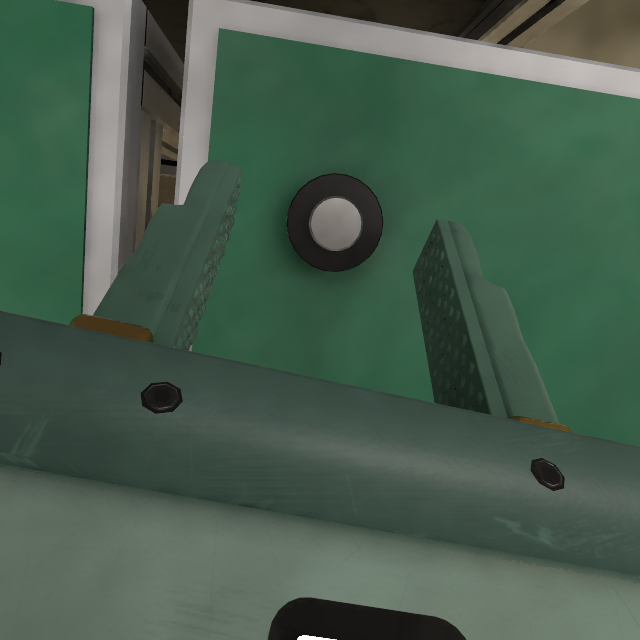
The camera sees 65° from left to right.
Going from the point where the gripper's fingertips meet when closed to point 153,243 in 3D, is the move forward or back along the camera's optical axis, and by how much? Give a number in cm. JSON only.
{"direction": "back", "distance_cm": 4.7}

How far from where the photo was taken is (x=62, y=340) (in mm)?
62

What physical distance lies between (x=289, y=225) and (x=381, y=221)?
0.034 meters

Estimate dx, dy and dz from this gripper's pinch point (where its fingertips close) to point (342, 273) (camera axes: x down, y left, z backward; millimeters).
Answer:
(10, -5, -53)

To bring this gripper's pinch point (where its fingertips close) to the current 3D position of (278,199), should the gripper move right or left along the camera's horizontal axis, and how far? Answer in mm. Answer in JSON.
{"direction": "left", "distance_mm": 20}

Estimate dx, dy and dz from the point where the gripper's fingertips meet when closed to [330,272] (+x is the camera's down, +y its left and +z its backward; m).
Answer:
(0.010, 0.000, -0.052)

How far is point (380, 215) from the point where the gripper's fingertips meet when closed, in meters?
0.042

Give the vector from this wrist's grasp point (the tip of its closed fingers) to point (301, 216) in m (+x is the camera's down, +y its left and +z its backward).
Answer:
(-0.009, 0.011, -0.035)

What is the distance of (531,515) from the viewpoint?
0.061m

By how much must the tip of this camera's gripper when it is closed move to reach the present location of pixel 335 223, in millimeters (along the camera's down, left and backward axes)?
(-6, -2, -33)

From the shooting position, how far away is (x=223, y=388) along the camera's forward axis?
0.207 feet

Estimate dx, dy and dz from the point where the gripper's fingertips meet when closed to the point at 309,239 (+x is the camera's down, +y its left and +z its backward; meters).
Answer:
(-0.001, 0.008, -0.037)

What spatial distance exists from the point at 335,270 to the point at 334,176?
0.034 m

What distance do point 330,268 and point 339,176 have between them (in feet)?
0.110

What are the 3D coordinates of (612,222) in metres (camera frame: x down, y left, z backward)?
(-0.040, -0.120, -0.207)

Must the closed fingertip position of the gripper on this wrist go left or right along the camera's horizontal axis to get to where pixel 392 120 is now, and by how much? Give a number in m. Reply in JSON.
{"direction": "right", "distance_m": 0.024}

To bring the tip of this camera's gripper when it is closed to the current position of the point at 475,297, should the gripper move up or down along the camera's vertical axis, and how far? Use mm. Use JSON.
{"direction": "down", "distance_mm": 24}

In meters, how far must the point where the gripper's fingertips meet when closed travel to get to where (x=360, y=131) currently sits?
0.061

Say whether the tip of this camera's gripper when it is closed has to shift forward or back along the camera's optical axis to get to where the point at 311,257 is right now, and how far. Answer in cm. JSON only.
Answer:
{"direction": "forward", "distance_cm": 3.8}

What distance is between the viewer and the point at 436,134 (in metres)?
0.194
